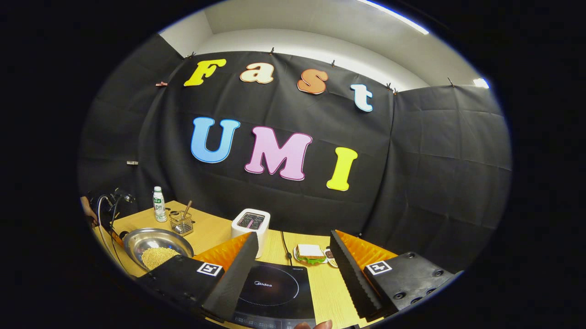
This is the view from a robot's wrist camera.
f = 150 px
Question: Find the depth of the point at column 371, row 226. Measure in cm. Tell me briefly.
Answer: Approximately 92.9 cm.

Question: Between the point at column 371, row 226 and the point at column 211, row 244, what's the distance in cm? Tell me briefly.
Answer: 105.7 cm or so.

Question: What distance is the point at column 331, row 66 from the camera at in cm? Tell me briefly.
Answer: It's about 100.0 cm away.

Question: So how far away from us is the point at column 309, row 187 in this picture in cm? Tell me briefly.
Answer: 92.4 cm or so.

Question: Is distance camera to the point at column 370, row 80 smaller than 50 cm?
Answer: Nope.

